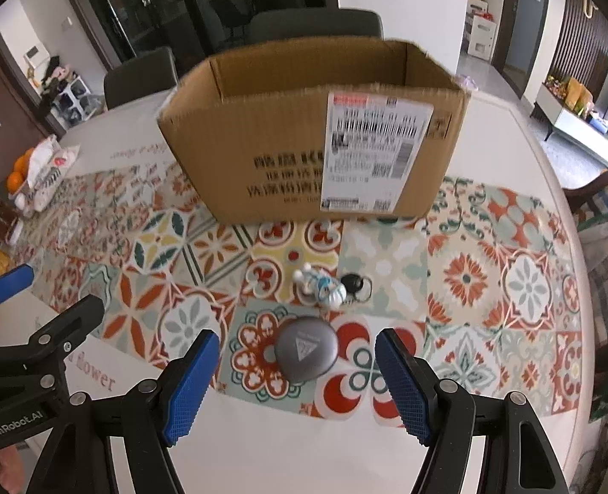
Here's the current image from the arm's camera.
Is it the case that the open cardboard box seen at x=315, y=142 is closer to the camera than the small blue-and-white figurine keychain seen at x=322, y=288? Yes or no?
Yes.
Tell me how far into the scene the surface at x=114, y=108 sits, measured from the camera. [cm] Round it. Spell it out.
Fifty-nine centimetres.
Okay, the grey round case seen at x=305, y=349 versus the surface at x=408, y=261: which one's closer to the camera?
The grey round case seen at x=305, y=349.
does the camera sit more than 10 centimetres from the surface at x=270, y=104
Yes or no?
Yes.
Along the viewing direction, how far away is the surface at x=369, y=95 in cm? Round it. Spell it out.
Fifteen centimetres.
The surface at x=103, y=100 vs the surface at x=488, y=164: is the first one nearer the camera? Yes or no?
No.
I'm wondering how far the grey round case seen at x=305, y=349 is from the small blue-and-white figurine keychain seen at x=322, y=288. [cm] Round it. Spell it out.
Five centimetres.
